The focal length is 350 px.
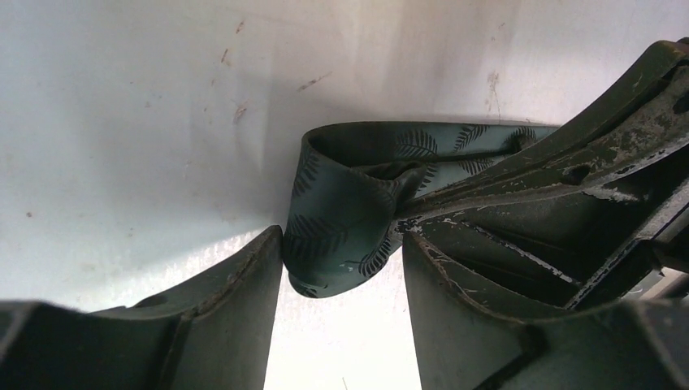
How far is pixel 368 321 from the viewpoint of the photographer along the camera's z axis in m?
0.226

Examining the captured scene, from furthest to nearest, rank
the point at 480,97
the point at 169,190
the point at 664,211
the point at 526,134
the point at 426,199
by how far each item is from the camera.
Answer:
1. the point at 526,134
2. the point at 480,97
3. the point at 426,199
4. the point at 169,190
5. the point at 664,211

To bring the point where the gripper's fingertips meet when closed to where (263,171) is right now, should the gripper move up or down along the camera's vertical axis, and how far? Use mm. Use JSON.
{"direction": "up", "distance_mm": 28}

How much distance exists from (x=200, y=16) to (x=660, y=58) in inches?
5.98

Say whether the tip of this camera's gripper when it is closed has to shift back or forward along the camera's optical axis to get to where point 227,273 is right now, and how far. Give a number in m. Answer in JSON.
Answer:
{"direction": "back", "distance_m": 0.055}

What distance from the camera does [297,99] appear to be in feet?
0.473

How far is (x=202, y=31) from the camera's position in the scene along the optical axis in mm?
117

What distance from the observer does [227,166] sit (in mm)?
138

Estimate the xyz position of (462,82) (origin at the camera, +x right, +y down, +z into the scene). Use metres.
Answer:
(0.064, -0.063, 0.194)

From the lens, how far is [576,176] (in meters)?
0.116

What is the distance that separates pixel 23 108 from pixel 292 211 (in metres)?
0.087

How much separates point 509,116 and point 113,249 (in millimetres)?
232

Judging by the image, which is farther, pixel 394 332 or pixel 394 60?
pixel 394 332

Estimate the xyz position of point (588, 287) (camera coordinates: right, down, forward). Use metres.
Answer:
(0.089, 0.034, 0.128)

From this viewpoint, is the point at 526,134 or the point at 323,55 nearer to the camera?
the point at 323,55

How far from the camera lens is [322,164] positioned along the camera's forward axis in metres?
0.126

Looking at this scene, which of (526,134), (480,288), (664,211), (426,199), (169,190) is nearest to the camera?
(480,288)

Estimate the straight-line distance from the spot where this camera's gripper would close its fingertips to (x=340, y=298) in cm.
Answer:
6.9

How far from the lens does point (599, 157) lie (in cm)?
11.3

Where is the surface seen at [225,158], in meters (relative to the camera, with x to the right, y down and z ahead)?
(-0.048, -0.014, 0.136)

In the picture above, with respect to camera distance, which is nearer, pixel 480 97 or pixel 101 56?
pixel 101 56

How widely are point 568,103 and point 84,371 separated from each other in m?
0.317

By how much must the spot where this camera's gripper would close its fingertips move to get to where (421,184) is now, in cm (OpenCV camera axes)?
(4.3, -2.4, 4.0)

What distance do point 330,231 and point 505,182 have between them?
2.77 inches

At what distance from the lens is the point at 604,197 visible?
11.3cm

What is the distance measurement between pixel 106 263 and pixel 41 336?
10.6 centimetres

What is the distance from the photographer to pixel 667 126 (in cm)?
9.8
